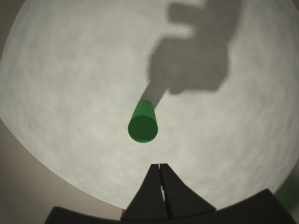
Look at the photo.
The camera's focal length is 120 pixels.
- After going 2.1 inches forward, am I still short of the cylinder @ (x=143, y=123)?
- nope
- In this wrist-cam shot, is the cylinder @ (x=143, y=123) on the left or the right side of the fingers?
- Hmm, left.
